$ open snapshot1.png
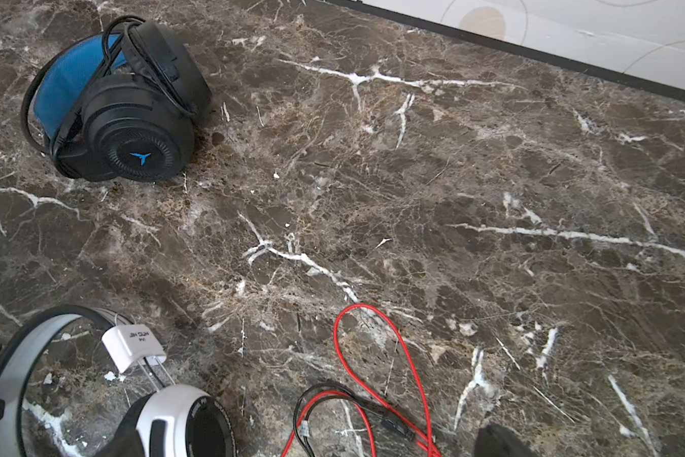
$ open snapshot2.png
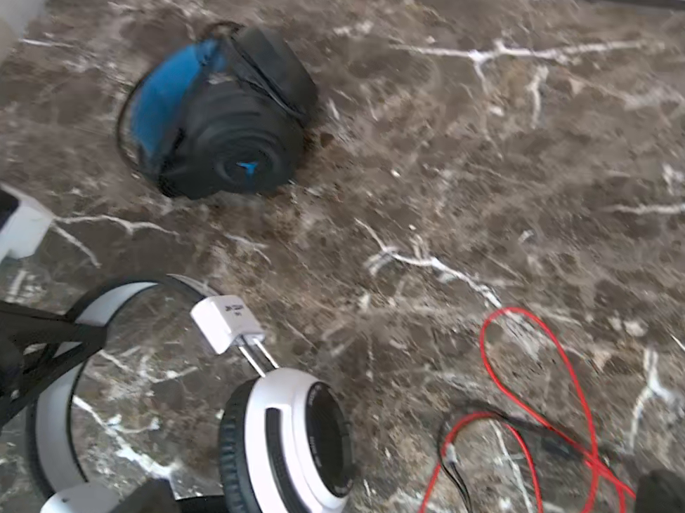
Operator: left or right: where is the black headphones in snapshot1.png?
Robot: left
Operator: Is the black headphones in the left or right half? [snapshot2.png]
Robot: left
